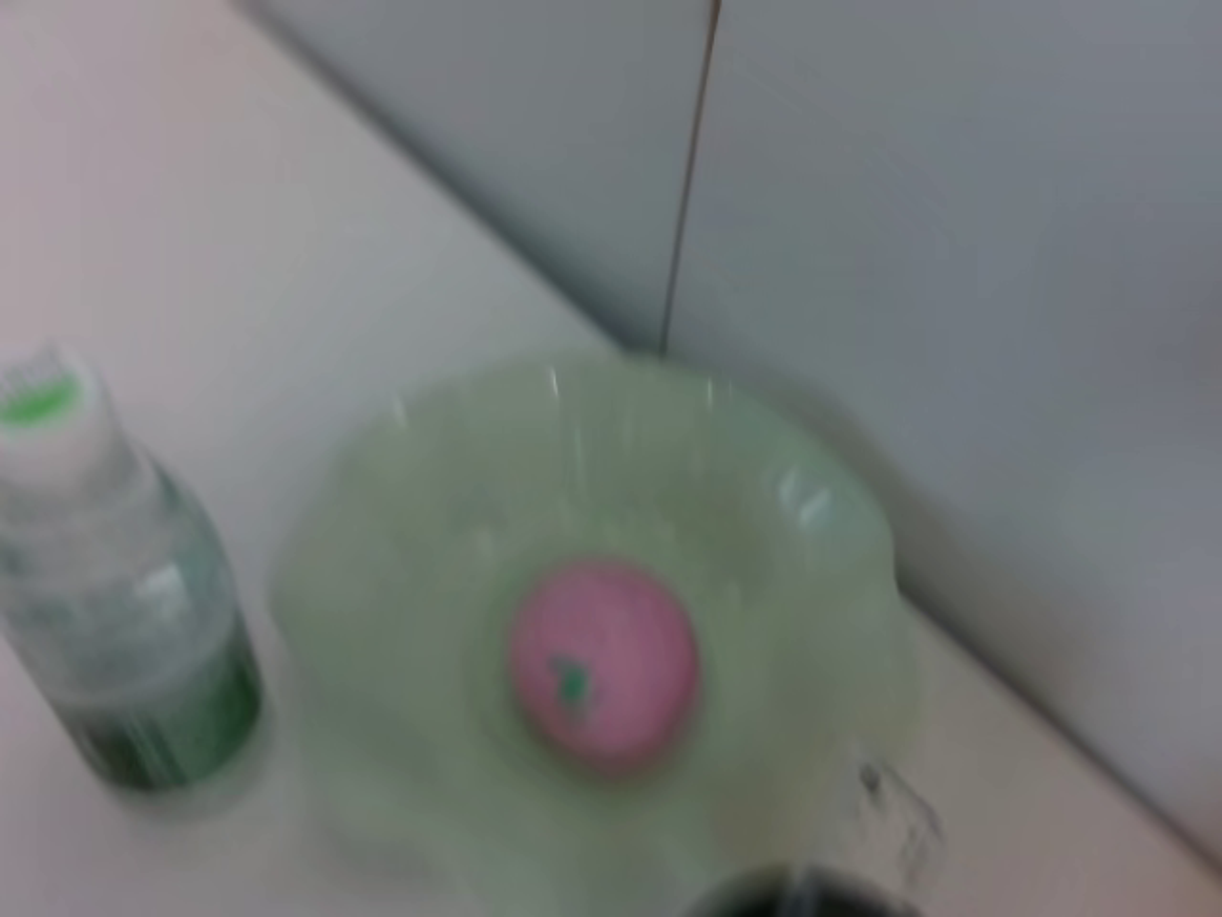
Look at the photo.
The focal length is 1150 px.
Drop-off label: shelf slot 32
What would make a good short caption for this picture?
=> Still life on a pale surface
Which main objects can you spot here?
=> A wavy-edged dish, a round pink item, a bottle
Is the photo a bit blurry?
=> Yes, the picture looks soft and out of focus.
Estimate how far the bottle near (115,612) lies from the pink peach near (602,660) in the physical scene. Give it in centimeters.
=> about 14.9 cm
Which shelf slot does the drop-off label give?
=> Slot 32
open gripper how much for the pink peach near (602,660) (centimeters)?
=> about 6.7 cm
